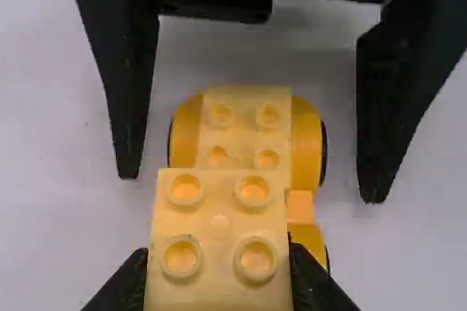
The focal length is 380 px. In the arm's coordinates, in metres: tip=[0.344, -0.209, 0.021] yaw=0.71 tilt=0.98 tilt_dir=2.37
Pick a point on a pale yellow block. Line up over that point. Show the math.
Pale yellow block: at (219, 283)
Going straight down, the gripper lands at: (219, 266)
Offset right in the image ≈ 0.002 m
Offset up in the image ≈ -0.006 m
Image right, in the arm's axes = (cos(yaw), sin(yaw)) = (cos(0.71), sin(0.71)) = (0.758, 0.652)
Image up, in the arm's axes = (-sin(yaw), cos(yaw)) = (-0.652, 0.758)
Move = offset right × image right + offset up × image up = 0.002 × (0.758, 0.652) + (-0.006) × (-0.652, 0.758) = (0.005, -0.003) m
New position = tip + move = (0.344, -0.209) + (0.005, -0.003) = (0.349, -0.212) m
Distance to move = √(0.005² + (-0.003)²) = 0.006 m
Lined up to begin with (within 0.02 m)? 0.006 < 0.02, so yes
